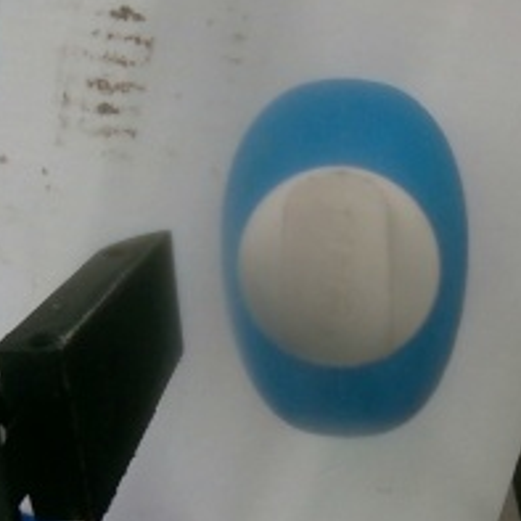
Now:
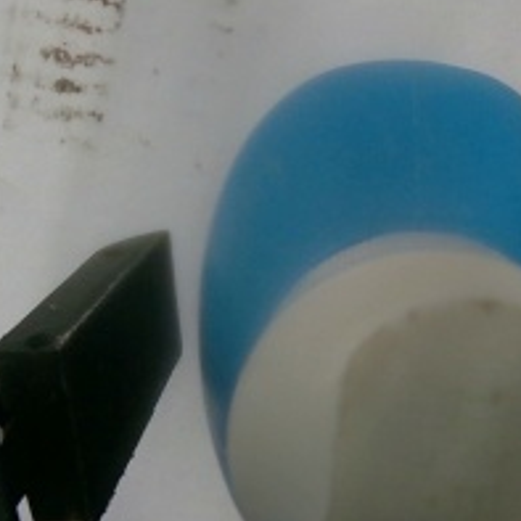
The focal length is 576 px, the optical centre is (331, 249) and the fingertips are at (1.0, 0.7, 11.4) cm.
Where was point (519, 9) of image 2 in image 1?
[473, 38]
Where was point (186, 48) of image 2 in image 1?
[203, 76]
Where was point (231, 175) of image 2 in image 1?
[229, 178]
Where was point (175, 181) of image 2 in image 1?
[196, 184]
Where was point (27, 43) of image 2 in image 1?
[75, 75]
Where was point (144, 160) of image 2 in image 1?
[169, 167]
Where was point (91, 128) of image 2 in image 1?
[126, 142]
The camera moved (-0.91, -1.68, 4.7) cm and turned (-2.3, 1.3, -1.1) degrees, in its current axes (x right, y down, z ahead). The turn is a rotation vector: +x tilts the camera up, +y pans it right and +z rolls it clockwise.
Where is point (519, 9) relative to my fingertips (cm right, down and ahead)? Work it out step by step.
In image 1: (473, 38)
Lens distortion: small
Corrected for the turn = (473, 38) rotated by (2.3, -1.3, 1.1) degrees = (466, 15)
Parallax in x = 466 - 519 = -53 px
Pixels from centre = 466 - 331 = 135 px
Depth = (focal length · move right - pixels from centre · move ahead) / parallax = (576 · (-0.91) - 135 · 4.7) / (-53) = (-524.16 - 634.5) / (-53) = -1158.66 / (-53) = 21.9 cm
Right of the camera = (x - centre x) · depth / focal length = (519 - 331) · 21.9 / 576 = 7.1 cm
Down from the camera = (y - centre y) · depth / focal length = (9 - 249) · 21.9 / 576 = -9.1 cm
From the fingertips = (right, down, depth) - fingertips = (7.1, -9.1, 21.9) - (1.0, 0.7, 11.4) = (6.1, -9.8, 10.5) cm
Is that point where the fingertips would close? no
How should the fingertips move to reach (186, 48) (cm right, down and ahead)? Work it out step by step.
In image 1: (203, 76)
Lens distortion: small
Corrected for the turn = (203, 76) rotated by (2.3, -1.3, 1.1) degrees = (191, 47)
Parallax in x = 191 - 186 = 5 px, too small to triangulate
Depth ≈ 22.1 cm
Right of the camera = (x - centre x) · depth / focal length = (186 - 331) · 22.1 / 576 = -5.6 cm
Down from the camera = (y - centre y) · depth / focal length = (48 - 249) · 22.1 / 576 = -7.7 cm
From the fingertips = (right, down, depth) - fingertips = (-5.6, -7.7, 22.1) - (1.0, 0.7, 11.4) = (-6.6, -8.4, 10.7) cm
Is that point where the fingertips would close? no
